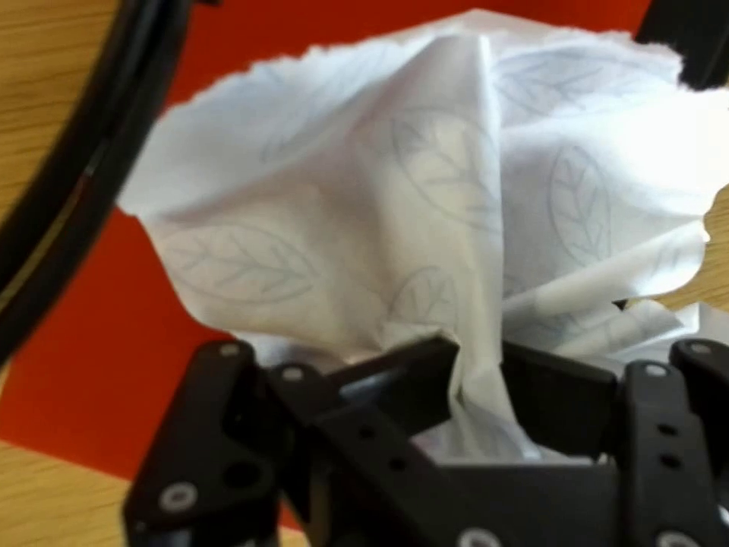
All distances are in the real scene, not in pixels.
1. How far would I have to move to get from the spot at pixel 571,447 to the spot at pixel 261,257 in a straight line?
8.7 centimeters
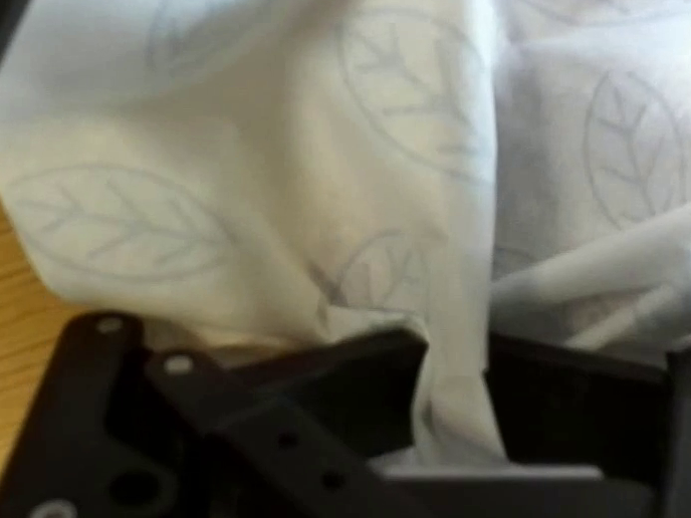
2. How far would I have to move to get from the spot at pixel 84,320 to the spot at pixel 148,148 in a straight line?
3.5 centimeters
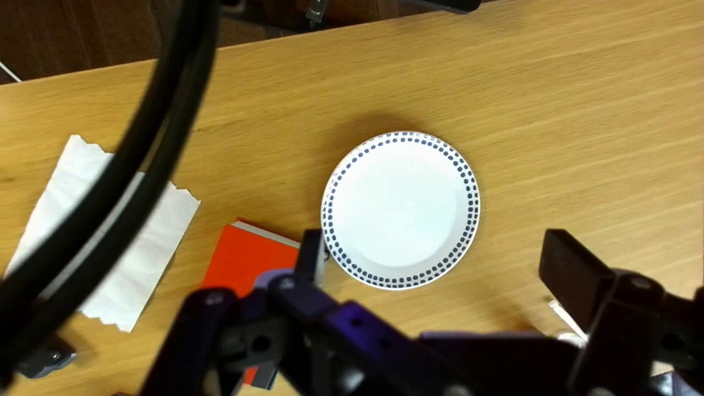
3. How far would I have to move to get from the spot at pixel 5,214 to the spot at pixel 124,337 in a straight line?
24.5 centimeters
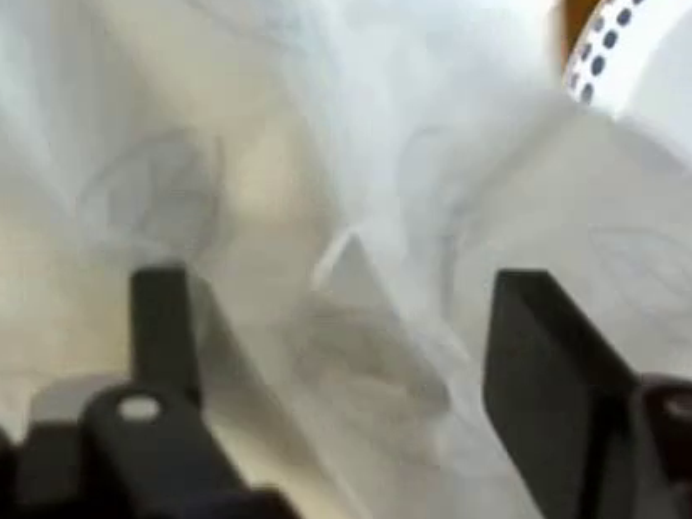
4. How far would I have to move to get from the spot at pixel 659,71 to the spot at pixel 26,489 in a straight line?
50.2 centimeters
